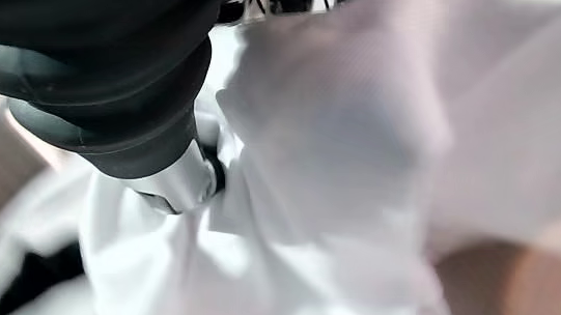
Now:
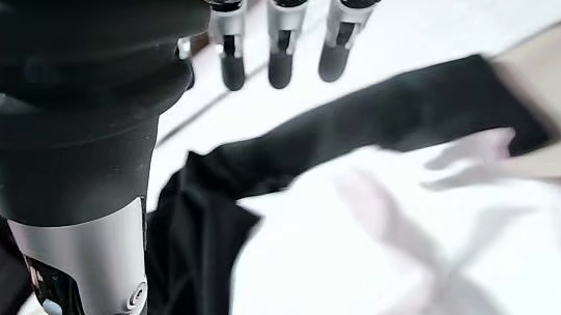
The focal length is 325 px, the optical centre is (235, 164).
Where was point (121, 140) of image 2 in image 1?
on the gripper
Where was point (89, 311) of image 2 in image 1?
moved
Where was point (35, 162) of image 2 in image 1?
on the gripper
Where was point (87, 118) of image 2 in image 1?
on the gripper
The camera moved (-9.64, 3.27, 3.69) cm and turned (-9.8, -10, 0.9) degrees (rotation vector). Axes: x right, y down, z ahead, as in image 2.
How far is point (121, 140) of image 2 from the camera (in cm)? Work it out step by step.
Match in image 1: it moves with the camera, so can't triangulate
Depth by eye ≈ 5.7 cm
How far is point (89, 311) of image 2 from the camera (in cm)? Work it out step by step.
Match in image 1: it moved, so can't triangulate
Depth by eye ≈ 7.5 cm
